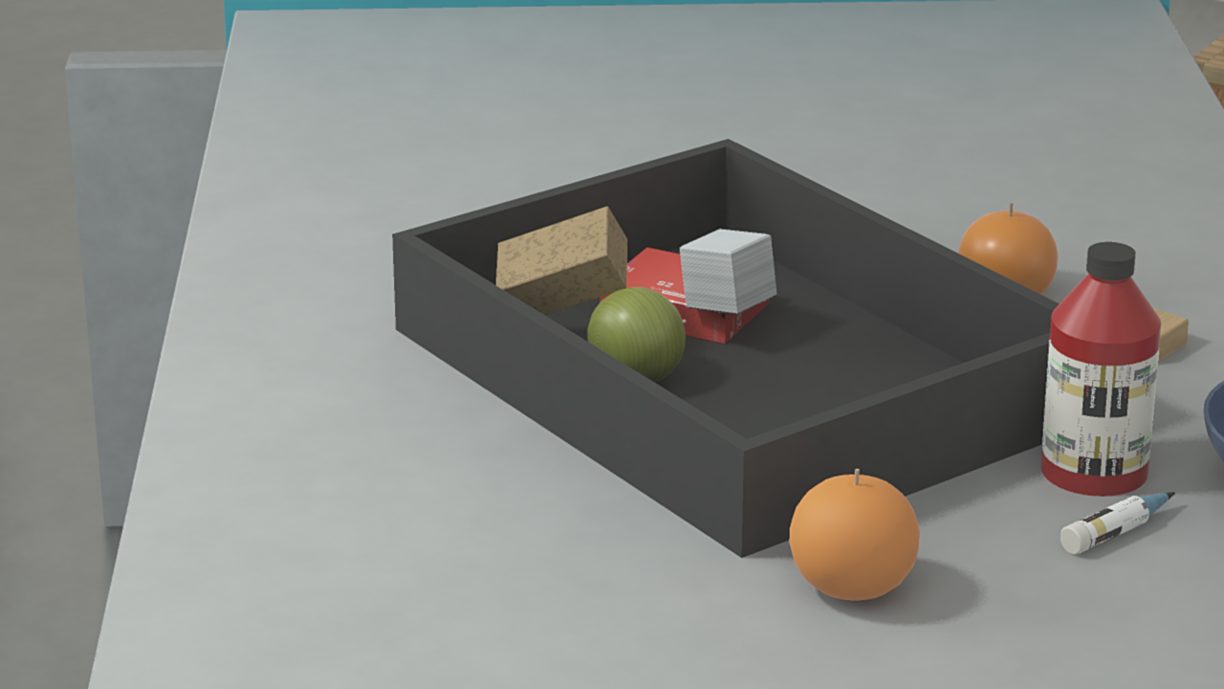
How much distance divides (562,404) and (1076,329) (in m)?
0.34

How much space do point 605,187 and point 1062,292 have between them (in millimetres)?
344

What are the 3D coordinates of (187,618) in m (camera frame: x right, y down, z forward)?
(-0.253, 0.164, 1.803)

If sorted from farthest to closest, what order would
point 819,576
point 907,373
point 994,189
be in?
point 994,189
point 907,373
point 819,576

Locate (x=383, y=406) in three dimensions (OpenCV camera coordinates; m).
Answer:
(-0.155, 0.042, 2.051)

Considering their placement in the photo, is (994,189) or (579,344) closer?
(579,344)

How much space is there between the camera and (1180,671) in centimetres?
174.9

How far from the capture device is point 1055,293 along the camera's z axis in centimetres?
221.1

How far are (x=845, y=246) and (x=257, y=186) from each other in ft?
1.64

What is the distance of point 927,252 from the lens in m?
2.10

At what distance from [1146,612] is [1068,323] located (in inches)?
7.89

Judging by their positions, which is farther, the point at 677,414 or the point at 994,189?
the point at 994,189

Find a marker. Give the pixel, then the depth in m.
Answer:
[1110,522], 1.875 m

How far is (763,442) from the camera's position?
1843 millimetres

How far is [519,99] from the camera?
2.56m

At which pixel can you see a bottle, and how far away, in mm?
[1102, 380], 1900 mm

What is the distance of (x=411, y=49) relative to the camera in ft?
8.75

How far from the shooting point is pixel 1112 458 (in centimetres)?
192.5

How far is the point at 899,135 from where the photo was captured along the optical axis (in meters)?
2.48
